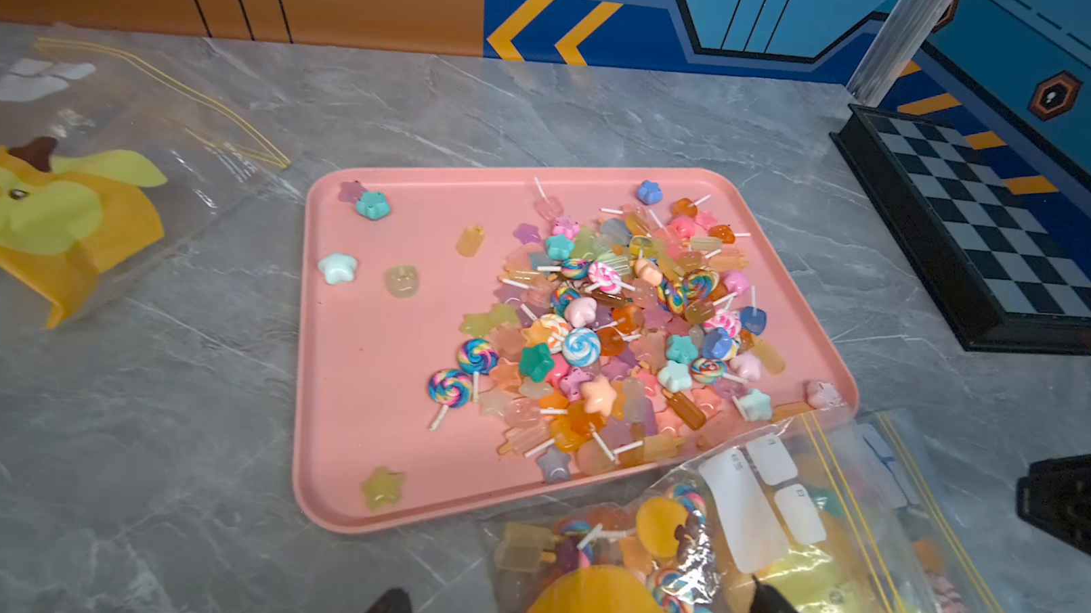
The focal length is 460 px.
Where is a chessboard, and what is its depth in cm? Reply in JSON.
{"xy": [1010, 289], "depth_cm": 41.5}
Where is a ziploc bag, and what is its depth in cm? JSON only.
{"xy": [53, 153], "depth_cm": 25.4}
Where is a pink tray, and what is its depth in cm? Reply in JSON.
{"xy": [374, 339], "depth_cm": 29.7}
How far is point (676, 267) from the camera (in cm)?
37.2
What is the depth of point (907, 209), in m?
0.477
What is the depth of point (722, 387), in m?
0.331
